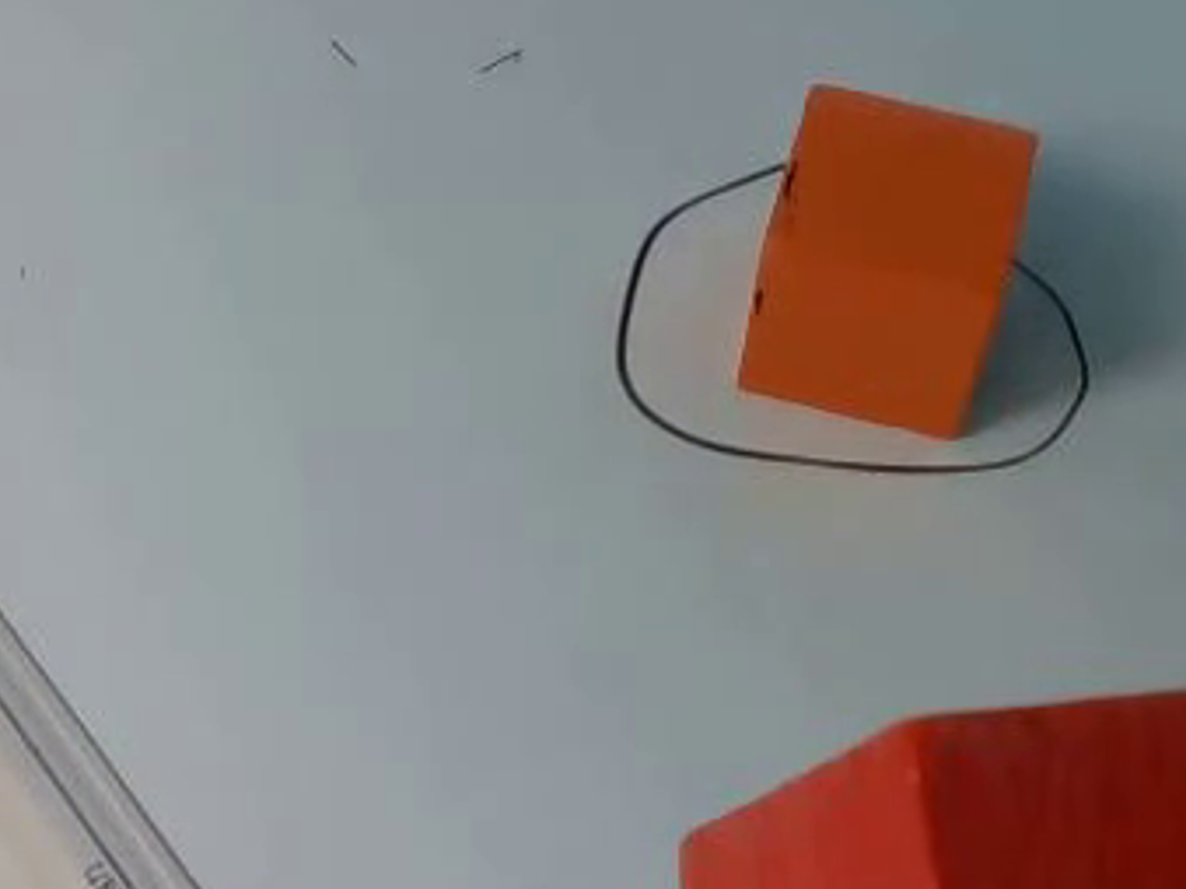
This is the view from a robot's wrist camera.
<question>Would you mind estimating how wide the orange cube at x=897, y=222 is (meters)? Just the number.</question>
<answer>0.050</answer>
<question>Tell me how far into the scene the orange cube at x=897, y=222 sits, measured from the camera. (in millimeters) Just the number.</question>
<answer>438</answer>
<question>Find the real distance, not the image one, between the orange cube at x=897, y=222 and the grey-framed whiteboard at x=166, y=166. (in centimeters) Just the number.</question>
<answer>18.3</answer>
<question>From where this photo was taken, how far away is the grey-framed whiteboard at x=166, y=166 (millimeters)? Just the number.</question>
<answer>514</answer>
